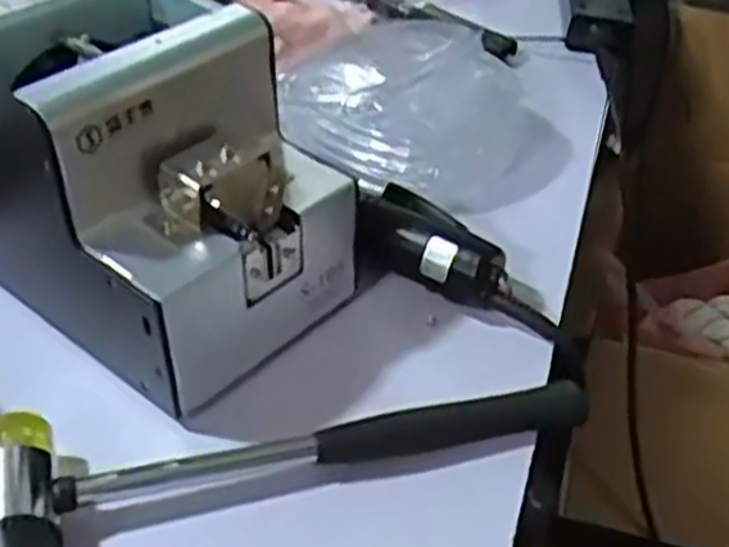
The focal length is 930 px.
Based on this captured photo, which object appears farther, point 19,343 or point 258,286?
point 19,343

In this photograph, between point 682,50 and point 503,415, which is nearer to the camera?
point 503,415

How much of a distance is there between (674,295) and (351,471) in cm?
55.6

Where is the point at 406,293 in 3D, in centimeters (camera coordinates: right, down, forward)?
(2.3, 1.1, 50.8)

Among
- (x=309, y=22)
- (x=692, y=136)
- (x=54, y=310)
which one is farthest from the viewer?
(x=692, y=136)

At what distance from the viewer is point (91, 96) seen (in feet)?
1.30

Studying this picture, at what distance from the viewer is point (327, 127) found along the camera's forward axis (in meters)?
0.57

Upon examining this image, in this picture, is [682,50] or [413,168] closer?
[413,168]

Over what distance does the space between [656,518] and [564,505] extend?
3.04 inches

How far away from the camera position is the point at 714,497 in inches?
28.99

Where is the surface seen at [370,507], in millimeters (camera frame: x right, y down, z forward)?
(3, 103, 406)

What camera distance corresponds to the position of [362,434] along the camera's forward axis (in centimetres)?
42.4

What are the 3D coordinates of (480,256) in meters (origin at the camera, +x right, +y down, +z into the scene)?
(0.062, -0.009, 0.493)

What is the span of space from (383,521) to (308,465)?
4.1 cm

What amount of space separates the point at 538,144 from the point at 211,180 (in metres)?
0.28

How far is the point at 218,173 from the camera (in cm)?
42.3

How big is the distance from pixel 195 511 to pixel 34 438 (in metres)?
0.07

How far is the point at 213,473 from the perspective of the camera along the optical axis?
1.344 ft

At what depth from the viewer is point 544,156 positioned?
61.7 centimetres

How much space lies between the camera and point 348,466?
414 mm

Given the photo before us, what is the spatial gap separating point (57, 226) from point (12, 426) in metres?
0.09

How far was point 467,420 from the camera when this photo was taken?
43.8cm

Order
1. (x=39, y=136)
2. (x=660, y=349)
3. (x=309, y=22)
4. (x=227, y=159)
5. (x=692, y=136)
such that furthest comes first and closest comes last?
(x=692, y=136) → (x=660, y=349) → (x=309, y=22) → (x=227, y=159) → (x=39, y=136)
